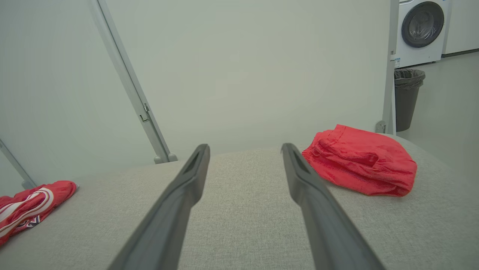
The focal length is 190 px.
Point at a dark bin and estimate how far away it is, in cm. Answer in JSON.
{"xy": [409, 79], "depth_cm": 86.3}
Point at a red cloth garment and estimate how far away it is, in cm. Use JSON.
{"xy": [356, 158], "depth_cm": 27.8}
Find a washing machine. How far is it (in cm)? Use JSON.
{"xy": [423, 13], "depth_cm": 170.2}
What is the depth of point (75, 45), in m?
0.68
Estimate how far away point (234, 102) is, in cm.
73.1
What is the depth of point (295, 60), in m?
0.65
